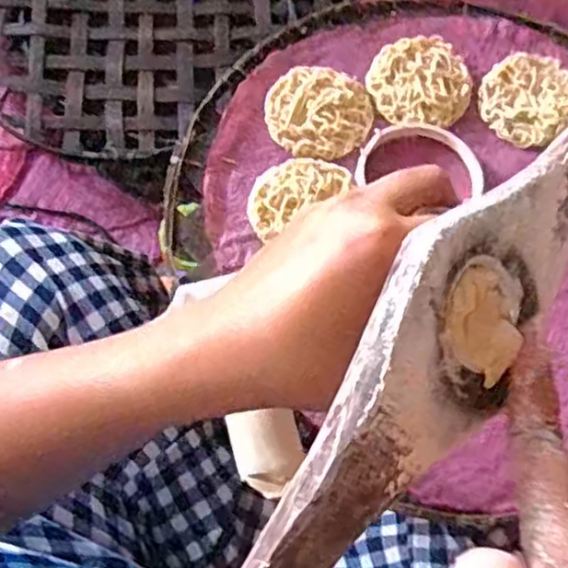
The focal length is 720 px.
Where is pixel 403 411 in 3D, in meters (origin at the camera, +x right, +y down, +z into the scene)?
(0.036, 0.039, 0.223)

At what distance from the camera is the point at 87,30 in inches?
30.39

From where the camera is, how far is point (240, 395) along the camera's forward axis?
0.833ft

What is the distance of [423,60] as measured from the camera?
547 mm

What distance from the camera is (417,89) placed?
1.763 ft

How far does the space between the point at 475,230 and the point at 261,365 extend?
86mm

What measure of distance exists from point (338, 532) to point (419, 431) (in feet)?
0.136

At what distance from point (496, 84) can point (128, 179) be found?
35.8 cm

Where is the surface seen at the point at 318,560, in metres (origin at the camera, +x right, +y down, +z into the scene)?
(0.010, 0.078, 0.204)

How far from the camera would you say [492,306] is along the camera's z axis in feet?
0.840

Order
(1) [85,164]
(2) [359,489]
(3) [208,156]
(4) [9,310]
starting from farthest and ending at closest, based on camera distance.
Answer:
1. (1) [85,164]
2. (3) [208,156]
3. (4) [9,310]
4. (2) [359,489]

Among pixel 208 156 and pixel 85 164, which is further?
pixel 85 164

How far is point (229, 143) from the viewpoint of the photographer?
51.5 cm

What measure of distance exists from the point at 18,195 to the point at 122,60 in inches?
7.12

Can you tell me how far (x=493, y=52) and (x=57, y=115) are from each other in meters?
0.418

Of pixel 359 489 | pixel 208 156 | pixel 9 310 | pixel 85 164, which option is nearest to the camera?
pixel 359 489

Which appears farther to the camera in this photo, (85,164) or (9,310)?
(85,164)

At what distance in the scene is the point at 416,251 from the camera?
0.756ft

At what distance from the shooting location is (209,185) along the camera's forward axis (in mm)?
501

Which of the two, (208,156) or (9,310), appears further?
(208,156)

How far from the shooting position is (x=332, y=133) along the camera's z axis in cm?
51.8

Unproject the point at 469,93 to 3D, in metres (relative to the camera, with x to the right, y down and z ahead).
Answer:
(0.137, -0.141, 0.543)

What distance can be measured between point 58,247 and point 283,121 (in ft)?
0.604
